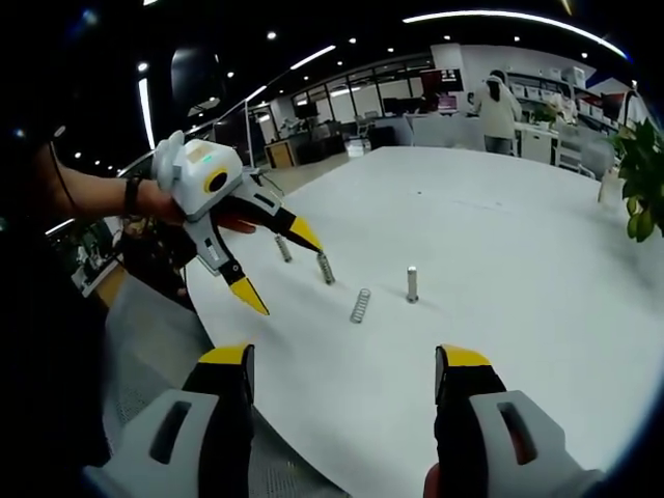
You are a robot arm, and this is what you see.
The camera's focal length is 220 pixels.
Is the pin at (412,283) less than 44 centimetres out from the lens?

Yes

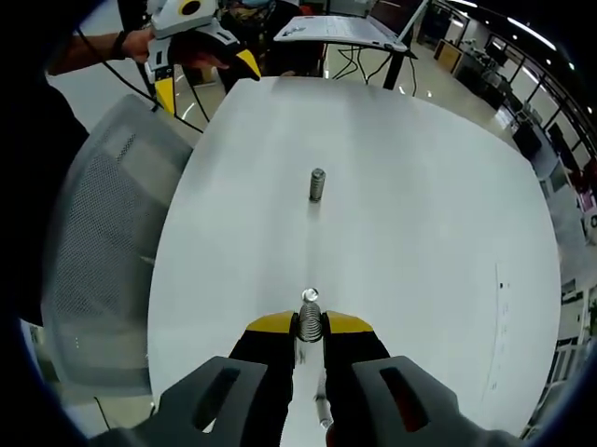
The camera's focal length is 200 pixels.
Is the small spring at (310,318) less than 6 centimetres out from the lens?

No

